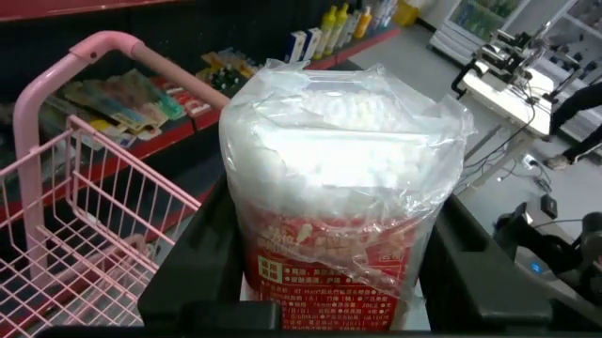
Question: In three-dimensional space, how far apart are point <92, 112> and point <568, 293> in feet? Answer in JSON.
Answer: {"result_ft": 6.5}

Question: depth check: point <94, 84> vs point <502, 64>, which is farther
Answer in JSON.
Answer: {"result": "point <502, 64>"}

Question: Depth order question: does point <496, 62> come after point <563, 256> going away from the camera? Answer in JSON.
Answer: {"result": false}

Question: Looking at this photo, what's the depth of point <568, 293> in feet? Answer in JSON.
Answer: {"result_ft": 4.5}

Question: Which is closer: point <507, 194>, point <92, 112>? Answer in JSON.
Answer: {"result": "point <92, 112>"}

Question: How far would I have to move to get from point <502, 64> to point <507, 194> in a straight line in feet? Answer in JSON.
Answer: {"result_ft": 3.7}

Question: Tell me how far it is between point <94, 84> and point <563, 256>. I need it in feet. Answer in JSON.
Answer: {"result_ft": 6.9}

